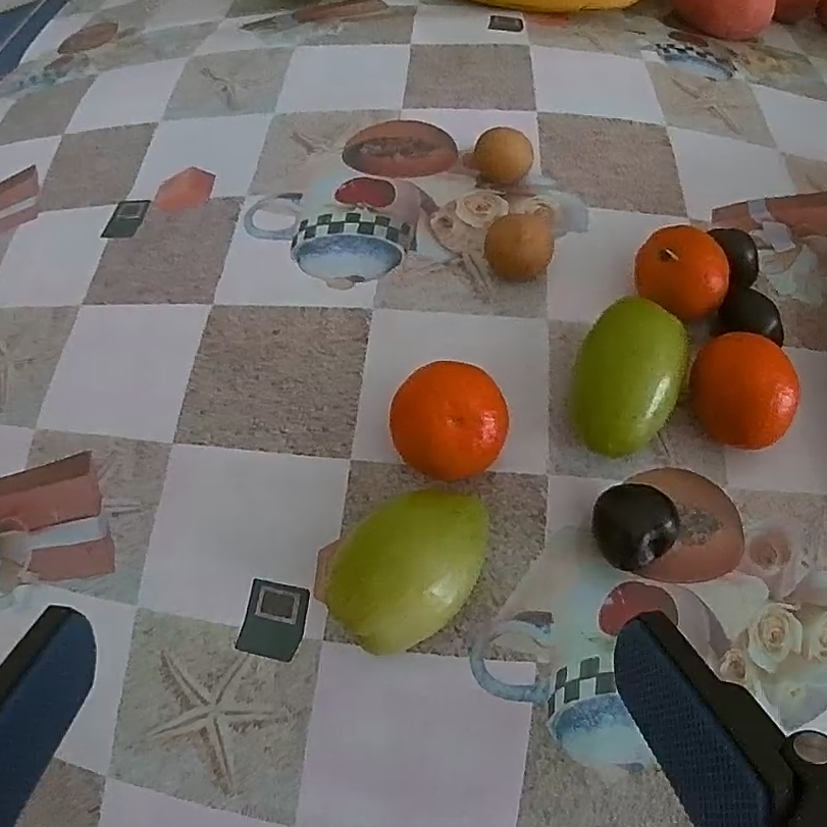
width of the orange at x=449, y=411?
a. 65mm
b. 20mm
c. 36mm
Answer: c. 36mm
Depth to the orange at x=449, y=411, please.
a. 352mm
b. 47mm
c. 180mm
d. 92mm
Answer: c. 180mm
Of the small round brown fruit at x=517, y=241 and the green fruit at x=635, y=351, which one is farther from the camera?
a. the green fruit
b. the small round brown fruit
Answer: b. the small round brown fruit
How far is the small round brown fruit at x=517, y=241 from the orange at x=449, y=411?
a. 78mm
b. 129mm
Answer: a. 78mm
